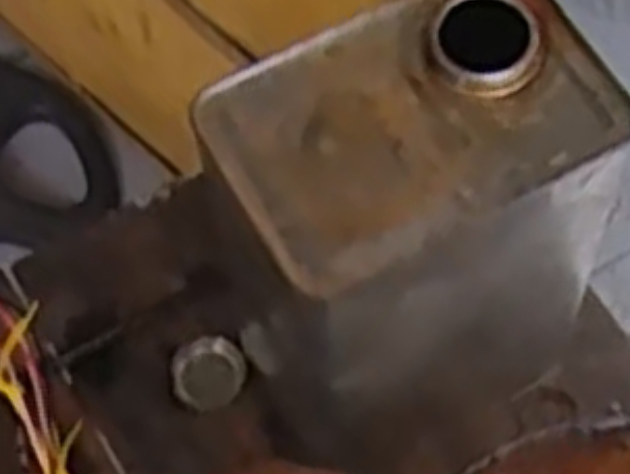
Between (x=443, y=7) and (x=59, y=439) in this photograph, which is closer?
(x=443, y=7)

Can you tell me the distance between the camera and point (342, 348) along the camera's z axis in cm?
55.3

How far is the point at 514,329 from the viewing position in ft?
2.12

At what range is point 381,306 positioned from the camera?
539 millimetres

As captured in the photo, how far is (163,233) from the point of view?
78.4 centimetres

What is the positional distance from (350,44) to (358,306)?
0.367 feet

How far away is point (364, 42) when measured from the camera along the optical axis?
0.56 metres

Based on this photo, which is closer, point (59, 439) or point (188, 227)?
point (59, 439)

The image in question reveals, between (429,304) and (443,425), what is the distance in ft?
0.53

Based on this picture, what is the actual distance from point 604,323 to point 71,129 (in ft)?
3.39

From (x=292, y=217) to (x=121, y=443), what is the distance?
0.945 feet

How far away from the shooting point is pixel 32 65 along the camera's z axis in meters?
1.70

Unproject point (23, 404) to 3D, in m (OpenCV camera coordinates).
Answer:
(-0.144, 0.083, 0.669)

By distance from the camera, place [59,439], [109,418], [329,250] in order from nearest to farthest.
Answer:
1. [329,250]
2. [59,439]
3. [109,418]

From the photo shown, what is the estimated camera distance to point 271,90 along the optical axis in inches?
21.62

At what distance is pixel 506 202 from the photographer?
520mm

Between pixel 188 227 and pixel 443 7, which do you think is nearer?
pixel 443 7

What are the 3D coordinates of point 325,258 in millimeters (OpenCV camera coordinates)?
(4, 8, 509)

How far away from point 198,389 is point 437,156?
0.852 feet

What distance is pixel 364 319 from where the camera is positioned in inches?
21.26

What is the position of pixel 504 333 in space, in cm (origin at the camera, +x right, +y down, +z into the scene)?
(9.1, 4.6, 64.1)

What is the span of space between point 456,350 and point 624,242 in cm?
100.7

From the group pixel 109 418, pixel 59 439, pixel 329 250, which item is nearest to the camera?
pixel 329 250
